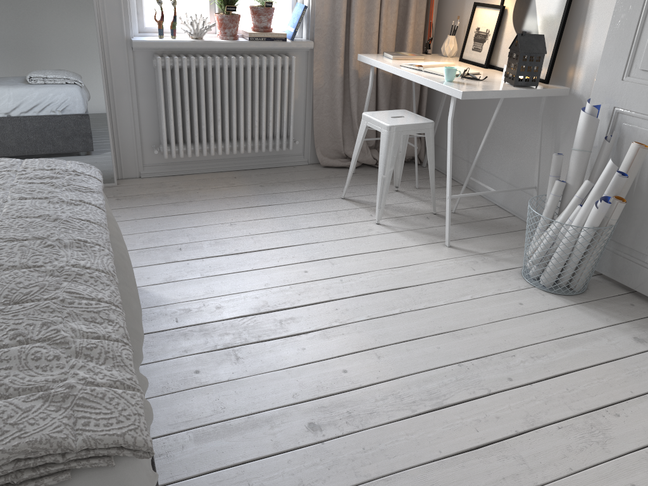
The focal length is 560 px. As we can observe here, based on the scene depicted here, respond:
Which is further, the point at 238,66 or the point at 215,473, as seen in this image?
the point at 238,66

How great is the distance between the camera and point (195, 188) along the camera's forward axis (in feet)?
11.1

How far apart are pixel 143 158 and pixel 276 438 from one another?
2.35 meters

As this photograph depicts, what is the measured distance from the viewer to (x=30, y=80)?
2989 millimetres

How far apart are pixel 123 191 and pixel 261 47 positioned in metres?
1.19

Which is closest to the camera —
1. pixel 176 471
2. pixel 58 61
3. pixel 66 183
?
pixel 176 471

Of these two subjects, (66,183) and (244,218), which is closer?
(66,183)

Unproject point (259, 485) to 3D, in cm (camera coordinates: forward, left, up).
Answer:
(150, 17, -65)

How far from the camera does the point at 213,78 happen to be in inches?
134

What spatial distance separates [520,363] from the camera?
80.2 inches

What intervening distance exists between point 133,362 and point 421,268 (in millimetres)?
1754

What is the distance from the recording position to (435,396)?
1.85 metres

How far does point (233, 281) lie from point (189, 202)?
93 centimetres

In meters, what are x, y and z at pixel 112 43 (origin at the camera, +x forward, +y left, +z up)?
(3.12, 1.17, 1.10)

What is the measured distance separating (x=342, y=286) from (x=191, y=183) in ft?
4.78

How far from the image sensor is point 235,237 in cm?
282

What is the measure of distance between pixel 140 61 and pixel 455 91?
183cm

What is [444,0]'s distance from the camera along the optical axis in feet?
12.0

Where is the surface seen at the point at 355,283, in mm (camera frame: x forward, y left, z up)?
(2479, -138, -189)

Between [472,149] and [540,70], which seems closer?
[540,70]

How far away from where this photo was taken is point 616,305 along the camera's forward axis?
8.00ft

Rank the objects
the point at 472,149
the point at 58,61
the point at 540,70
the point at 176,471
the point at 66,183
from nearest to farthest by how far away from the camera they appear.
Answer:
the point at 176,471 < the point at 66,183 < the point at 540,70 < the point at 58,61 < the point at 472,149

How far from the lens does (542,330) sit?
7.35 feet
